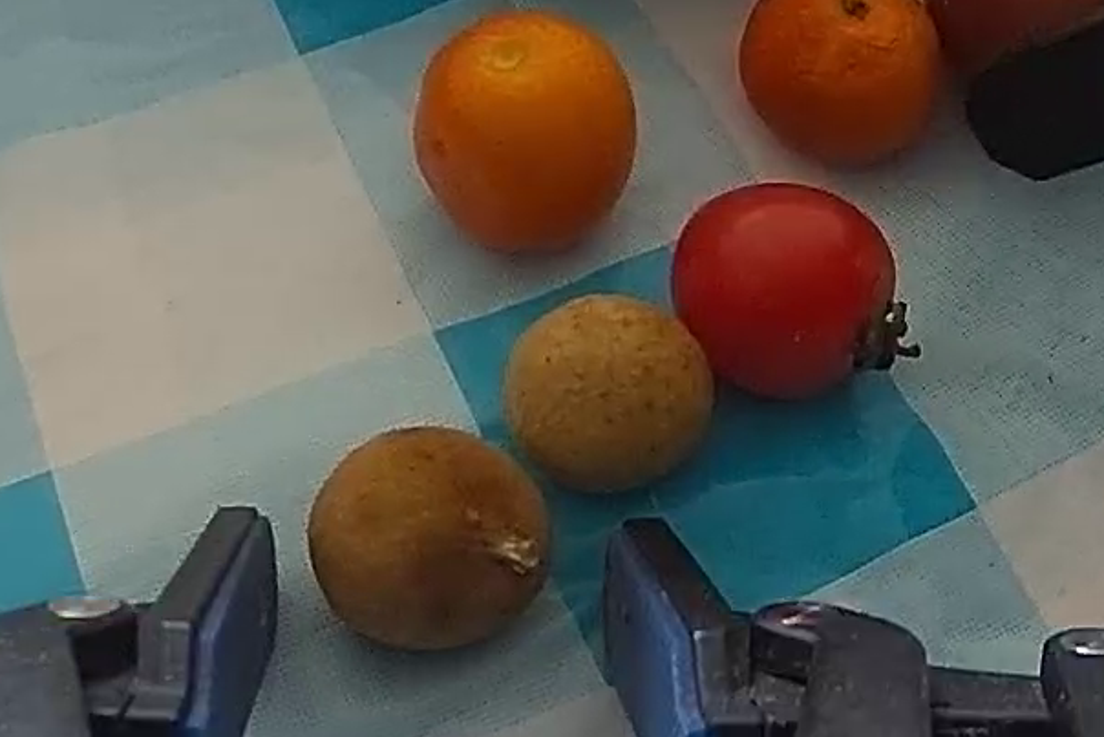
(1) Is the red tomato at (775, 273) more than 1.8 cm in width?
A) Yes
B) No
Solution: A
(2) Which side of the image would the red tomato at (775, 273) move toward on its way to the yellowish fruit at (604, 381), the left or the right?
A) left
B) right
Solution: A
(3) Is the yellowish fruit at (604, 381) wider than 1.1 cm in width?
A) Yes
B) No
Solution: A
